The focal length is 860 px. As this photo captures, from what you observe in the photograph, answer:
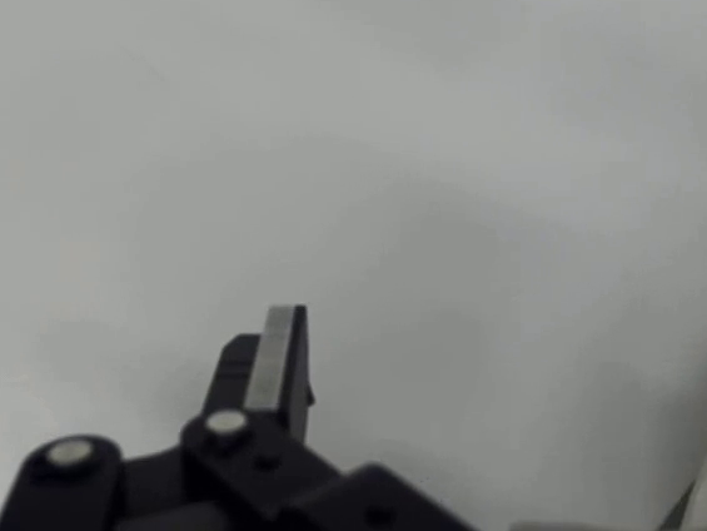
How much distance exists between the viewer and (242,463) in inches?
4.25

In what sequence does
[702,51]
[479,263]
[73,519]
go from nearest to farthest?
[73,519]
[702,51]
[479,263]

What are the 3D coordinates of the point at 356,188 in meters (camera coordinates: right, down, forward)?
(0.001, -0.019, 0.208)

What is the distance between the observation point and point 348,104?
7.98 inches

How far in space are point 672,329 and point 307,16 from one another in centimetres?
11.4

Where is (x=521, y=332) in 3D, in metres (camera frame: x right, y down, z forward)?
(0.041, 0.016, 0.211)

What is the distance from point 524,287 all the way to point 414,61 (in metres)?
0.06

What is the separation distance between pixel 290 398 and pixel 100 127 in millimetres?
116

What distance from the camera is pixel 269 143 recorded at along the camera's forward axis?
0.21 metres

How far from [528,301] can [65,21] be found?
0.435 feet

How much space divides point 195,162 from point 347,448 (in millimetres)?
84

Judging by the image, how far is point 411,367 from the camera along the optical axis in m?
0.22

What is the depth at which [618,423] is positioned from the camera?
21.3 centimetres

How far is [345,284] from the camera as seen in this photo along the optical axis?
215 mm

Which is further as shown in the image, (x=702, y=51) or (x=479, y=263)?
(x=479, y=263)

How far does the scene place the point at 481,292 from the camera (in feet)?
0.69

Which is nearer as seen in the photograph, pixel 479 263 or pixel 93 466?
pixel 93 466

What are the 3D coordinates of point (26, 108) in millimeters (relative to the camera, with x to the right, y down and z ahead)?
(-83, -40, 217)

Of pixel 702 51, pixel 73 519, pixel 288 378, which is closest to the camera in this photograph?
pixel 73 519

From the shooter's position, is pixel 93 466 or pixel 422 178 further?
pixel 422 178

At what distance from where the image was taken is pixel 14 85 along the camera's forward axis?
0.710 ft

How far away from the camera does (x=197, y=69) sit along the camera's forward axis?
0.21 metres

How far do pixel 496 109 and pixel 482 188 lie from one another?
0.02 metres
